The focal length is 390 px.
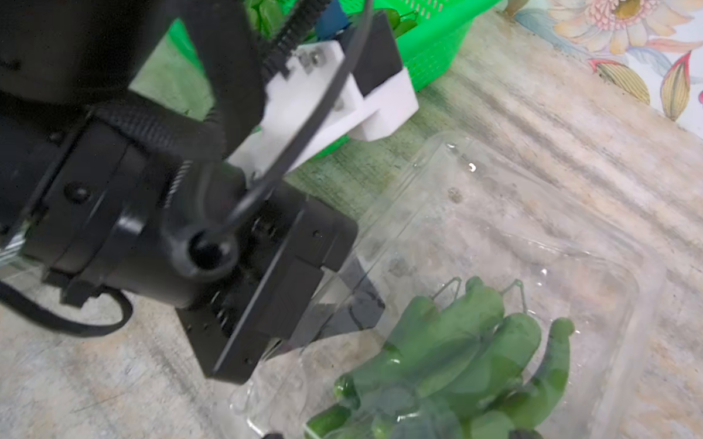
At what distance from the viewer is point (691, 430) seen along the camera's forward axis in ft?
0.727

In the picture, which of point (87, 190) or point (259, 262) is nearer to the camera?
point (87, 190)

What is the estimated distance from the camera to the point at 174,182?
13.0 cm

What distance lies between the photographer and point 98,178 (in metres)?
0.117

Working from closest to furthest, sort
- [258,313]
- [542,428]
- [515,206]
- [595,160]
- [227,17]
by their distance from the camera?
1. [227,17]
2. [258,313]
3. [542,428]
4. [515,206]
5. [595,160]

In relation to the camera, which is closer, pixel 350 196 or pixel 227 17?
pixel 227 17

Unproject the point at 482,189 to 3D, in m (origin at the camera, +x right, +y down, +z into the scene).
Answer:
(0.109, -0.023, 0.317)

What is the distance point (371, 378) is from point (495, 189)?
0.188 metres

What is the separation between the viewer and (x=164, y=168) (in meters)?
0.130

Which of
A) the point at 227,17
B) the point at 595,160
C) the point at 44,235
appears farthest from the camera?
the point at 595,160

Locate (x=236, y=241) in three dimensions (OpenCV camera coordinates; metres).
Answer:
(-0.039, 0.007, 0.143)

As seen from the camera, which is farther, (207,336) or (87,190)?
(207,336)

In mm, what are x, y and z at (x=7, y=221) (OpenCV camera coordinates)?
(-85, 1, 109)

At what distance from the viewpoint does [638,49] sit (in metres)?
0.347

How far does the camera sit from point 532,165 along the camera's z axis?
13.03 inches

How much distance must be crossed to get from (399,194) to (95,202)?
0.734 ft

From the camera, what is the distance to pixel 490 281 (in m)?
0.273

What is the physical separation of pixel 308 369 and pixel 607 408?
0.627 feet

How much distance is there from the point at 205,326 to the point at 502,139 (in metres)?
0.294

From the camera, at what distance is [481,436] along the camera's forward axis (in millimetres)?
178

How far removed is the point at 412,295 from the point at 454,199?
0.286 ft

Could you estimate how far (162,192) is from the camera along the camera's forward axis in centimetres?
13.0

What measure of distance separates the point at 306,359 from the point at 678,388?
247mm
